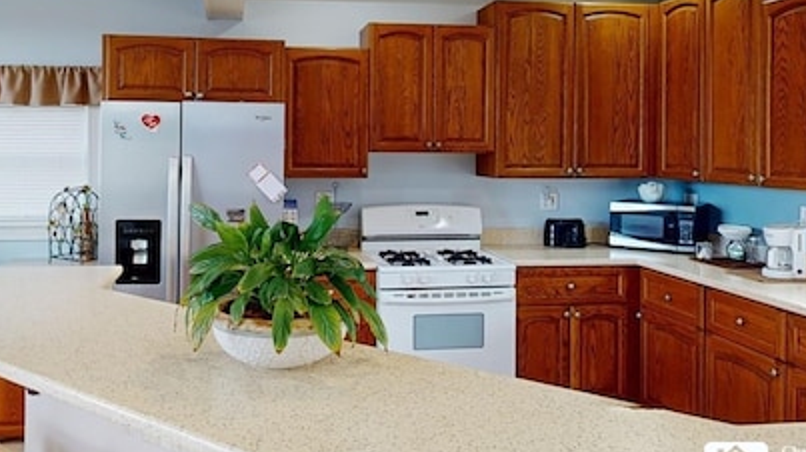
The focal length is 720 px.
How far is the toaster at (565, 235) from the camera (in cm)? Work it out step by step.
Endpoints: (543, 233), (586, 233)
Physical span ≈ 26.6 cm
Apparent span = 586 − 543 = 43 px
Distance from the camera = focal length × physical span / apparent span = 720 × 26.6 / 43 = 445.4 cm
